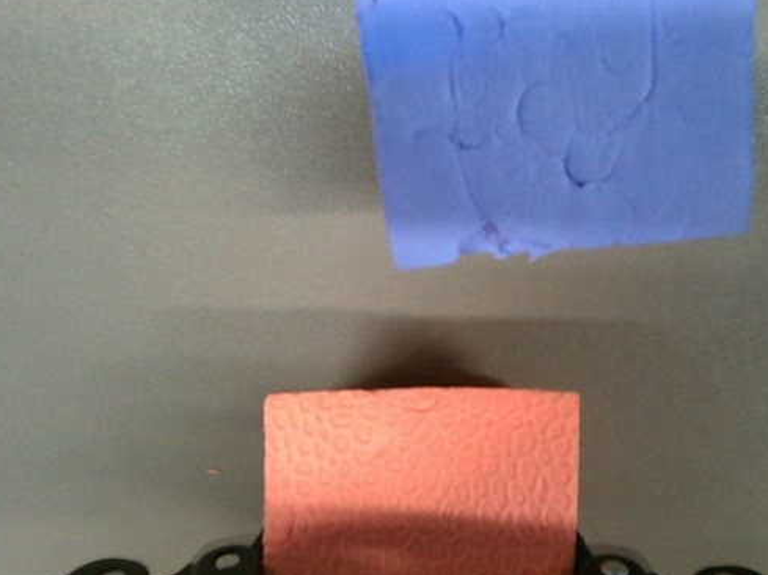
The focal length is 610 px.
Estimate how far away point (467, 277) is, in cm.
16.7
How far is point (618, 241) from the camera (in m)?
0.103
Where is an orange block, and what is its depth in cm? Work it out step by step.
Location: (423, 505)
Endpoints: (264, 529), (575, 529)
Span in the image = 575 - 264 = 311 px
Actual span ≈ 5.8 cm
Depth = focal length * actual span / span in the image = 610 * 5.8 / 311 = 11.4 cm
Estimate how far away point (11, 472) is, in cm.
18.7
